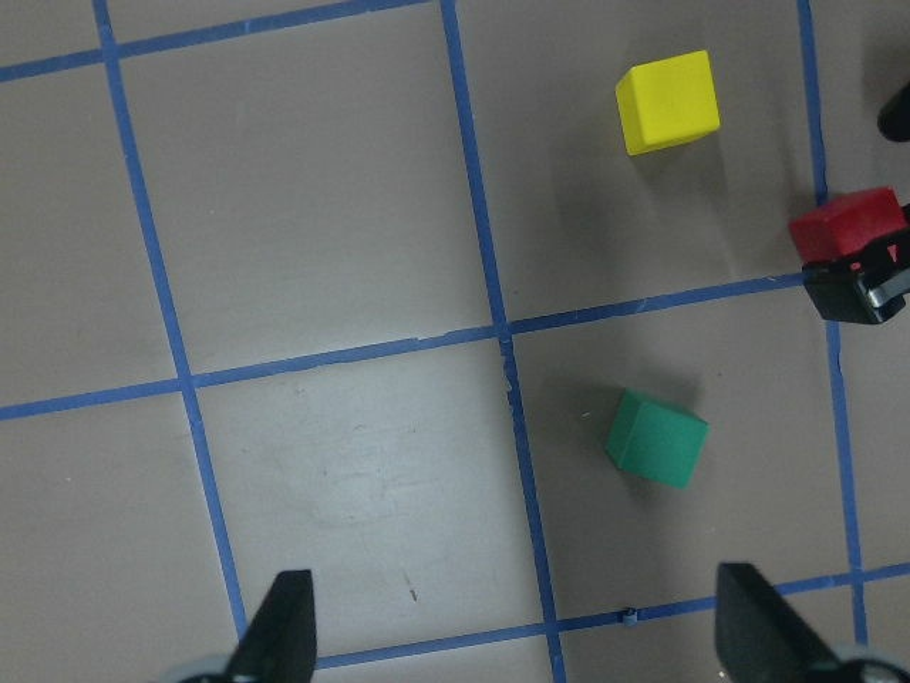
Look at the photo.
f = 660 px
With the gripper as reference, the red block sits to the right.
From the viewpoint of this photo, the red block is 0.425 m away.
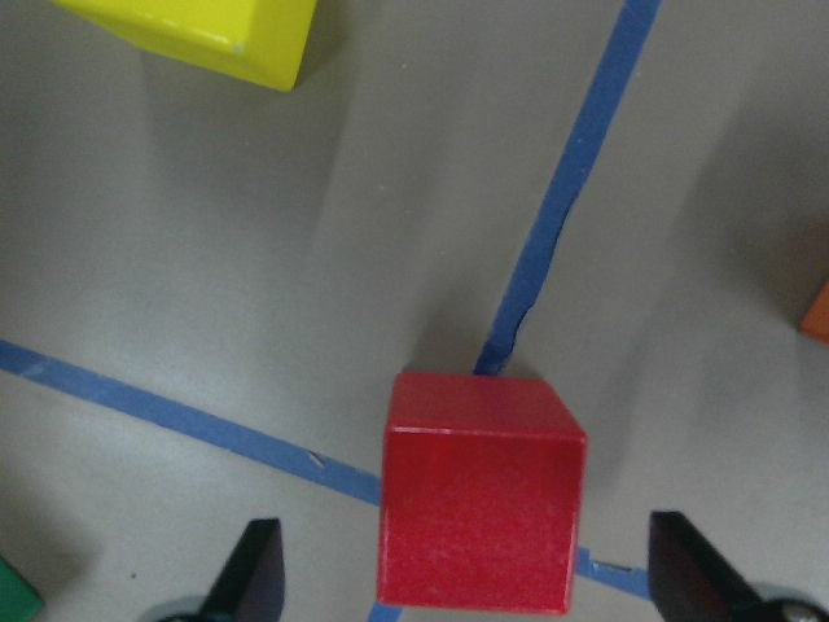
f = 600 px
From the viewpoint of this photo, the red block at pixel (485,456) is 0.146 m away.
